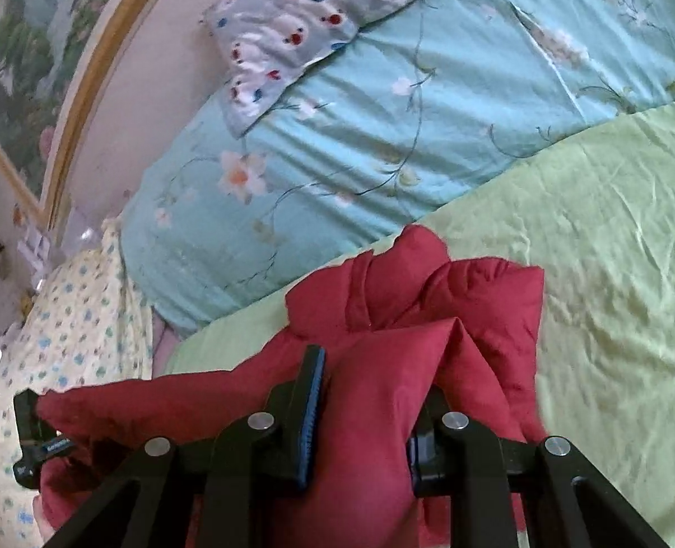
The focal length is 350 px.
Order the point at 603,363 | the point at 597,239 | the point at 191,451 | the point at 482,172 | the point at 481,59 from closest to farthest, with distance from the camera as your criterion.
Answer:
the point at 191,451
the point at 603,363
the point at 597,239
the point at 481,59
the point at 482,172

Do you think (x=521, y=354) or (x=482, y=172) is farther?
(x=482, y=172)

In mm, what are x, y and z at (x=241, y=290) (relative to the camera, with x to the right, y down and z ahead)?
(-211, 36, 742)

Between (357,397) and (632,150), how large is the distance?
454 mm

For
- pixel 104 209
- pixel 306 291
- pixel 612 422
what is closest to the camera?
pixel 612 422

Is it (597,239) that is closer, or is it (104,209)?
(597,239)

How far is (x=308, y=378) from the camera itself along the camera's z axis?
0.099 metres

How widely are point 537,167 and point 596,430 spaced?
34.3 centimetres

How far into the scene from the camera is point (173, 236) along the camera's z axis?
2.239 feet

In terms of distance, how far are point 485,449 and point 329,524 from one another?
1.58 inches

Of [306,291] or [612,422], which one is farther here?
[306,291]

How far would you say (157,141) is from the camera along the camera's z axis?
2.759 ft

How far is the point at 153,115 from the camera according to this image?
78.7cm

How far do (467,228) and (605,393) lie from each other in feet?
0.961

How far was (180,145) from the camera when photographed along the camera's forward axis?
1.919 feet

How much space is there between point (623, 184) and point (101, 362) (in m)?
1.023

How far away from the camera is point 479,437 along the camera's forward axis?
0.072m

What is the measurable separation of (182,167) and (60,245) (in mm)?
1230

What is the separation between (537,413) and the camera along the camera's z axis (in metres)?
0.243

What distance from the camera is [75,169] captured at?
96.5 cm

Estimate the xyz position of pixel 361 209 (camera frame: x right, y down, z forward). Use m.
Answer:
(0.037, -0.104, 0.545)

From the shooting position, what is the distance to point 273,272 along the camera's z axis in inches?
26.56

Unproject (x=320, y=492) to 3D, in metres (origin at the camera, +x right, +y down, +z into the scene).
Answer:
(-0.004, 0.050, 0.068)
